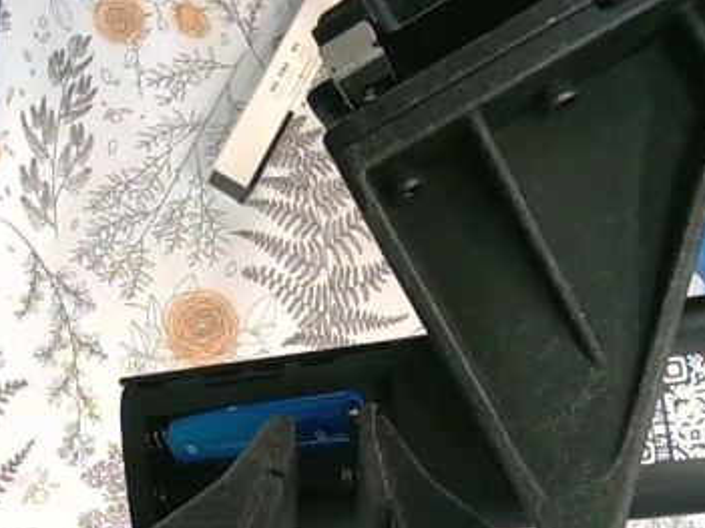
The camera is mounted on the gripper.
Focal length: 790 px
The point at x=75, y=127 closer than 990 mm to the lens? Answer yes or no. Yes.
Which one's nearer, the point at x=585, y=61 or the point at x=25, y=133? point at x=585, y=61
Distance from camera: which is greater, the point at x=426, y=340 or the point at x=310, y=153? point at x=310, y=153
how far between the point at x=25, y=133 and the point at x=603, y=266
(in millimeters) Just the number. 350
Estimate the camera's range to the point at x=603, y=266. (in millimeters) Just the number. 138
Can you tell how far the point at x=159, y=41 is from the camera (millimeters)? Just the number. 443
